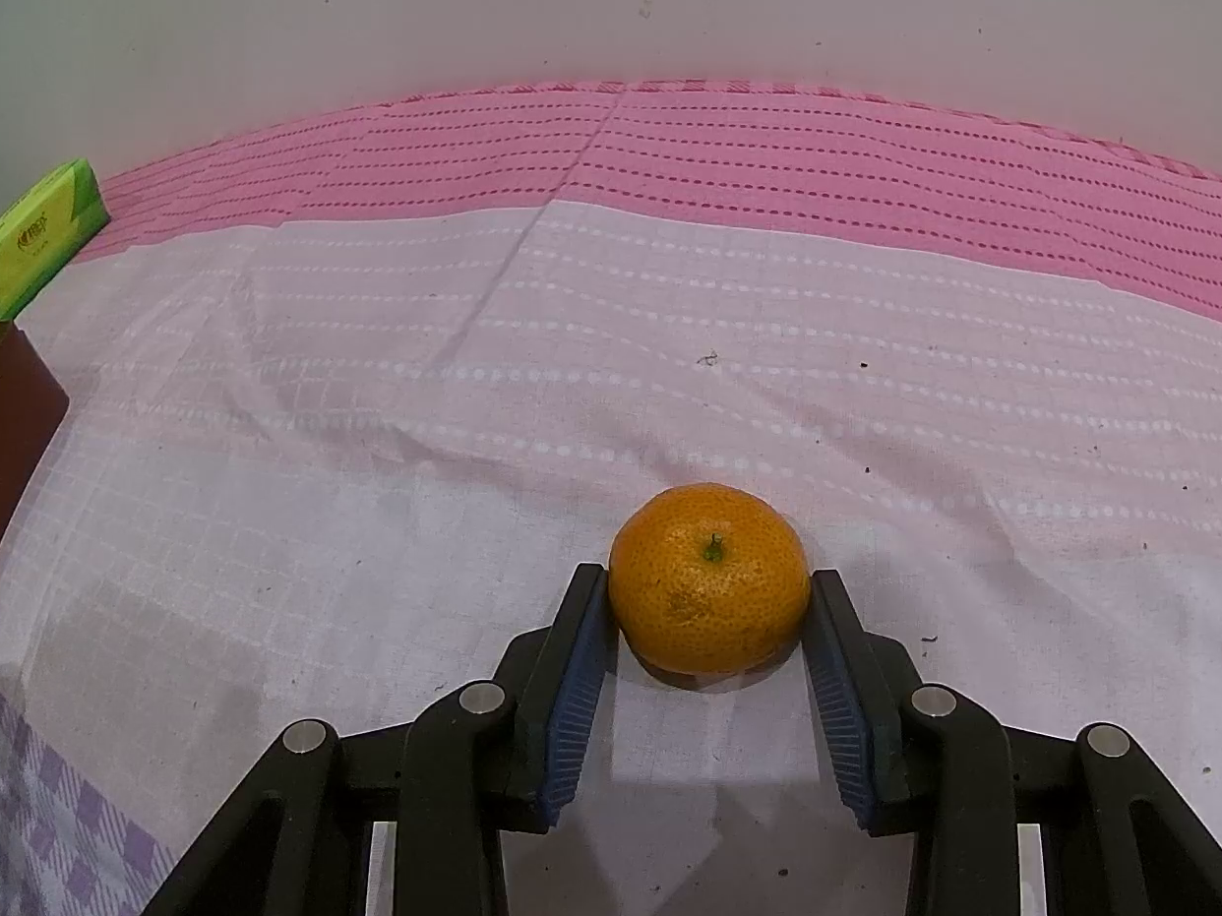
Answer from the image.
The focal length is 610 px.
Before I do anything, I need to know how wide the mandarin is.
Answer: 3.6cm
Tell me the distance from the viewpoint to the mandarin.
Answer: 10.0cm
